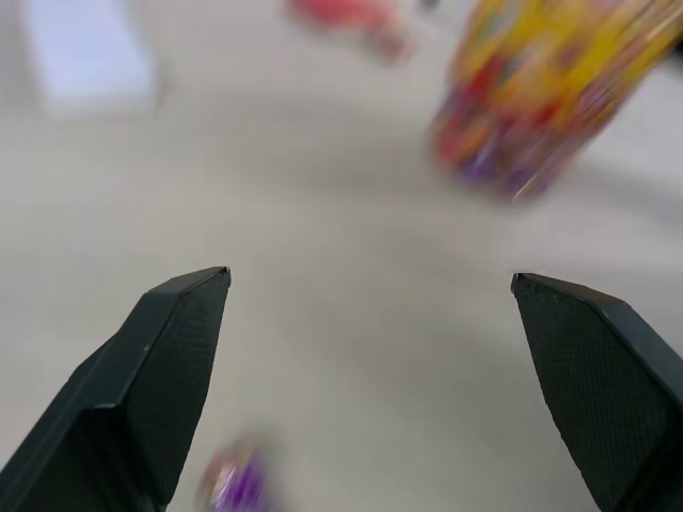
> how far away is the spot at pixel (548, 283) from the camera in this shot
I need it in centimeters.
9.0 centimeters
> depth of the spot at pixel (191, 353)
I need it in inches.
3.1 inches
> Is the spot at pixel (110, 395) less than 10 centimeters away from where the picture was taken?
yep
